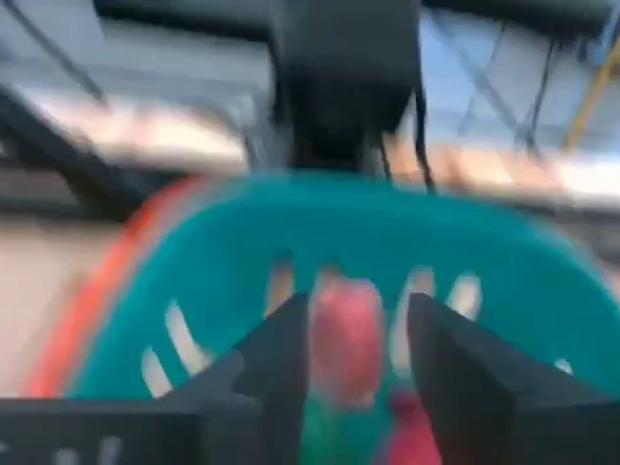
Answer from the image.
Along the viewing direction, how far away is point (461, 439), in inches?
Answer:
I'd estimate 2.9in.
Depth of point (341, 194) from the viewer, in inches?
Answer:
Roughly 8.0in from the viewpoint.
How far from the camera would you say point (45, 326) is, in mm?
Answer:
About 240mm.
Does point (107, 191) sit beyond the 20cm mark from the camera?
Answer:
yes
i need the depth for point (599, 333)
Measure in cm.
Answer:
Looks like 17.6cm.
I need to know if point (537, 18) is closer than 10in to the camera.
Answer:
no
